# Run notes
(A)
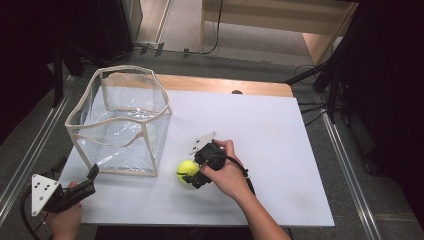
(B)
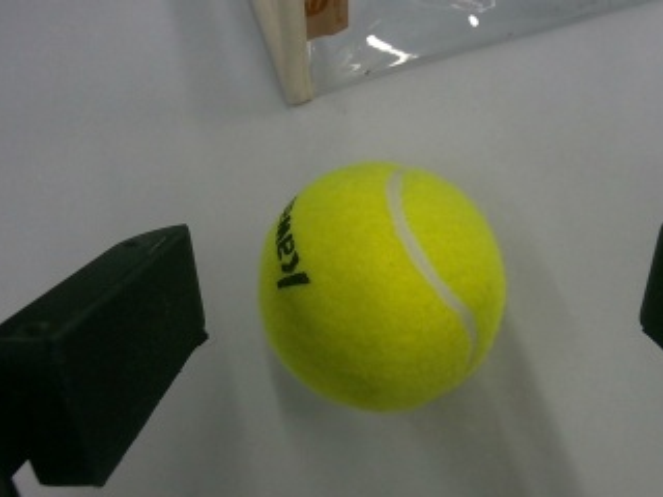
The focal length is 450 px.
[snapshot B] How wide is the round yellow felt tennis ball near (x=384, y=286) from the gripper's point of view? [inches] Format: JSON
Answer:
{"value_in": 2.4}
